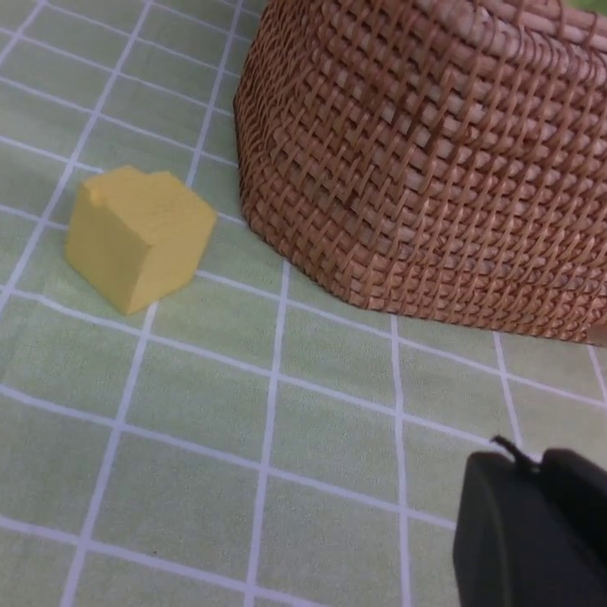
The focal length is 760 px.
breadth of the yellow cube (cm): 5.4
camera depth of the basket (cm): 26.2
